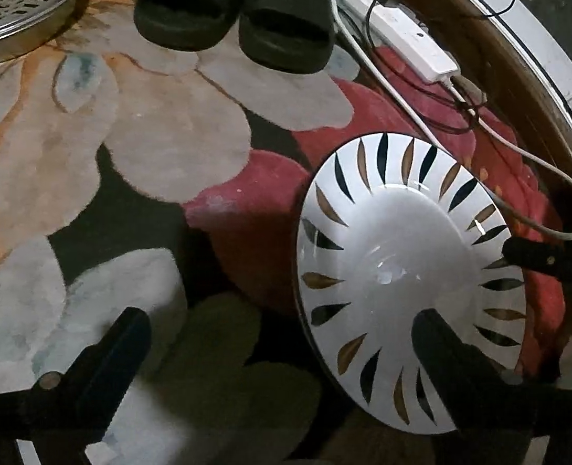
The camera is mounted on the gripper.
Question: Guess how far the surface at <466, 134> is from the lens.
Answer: about 350 millimetres

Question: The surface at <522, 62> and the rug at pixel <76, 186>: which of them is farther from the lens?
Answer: the surface at <522, 62>

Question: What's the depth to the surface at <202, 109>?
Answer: about 227 millimetres

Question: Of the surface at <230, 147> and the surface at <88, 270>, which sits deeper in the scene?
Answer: the surface at <230, 147>

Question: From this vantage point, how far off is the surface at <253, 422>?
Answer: about 165 millimetres

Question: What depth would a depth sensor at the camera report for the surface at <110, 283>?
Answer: about 165 millimetres

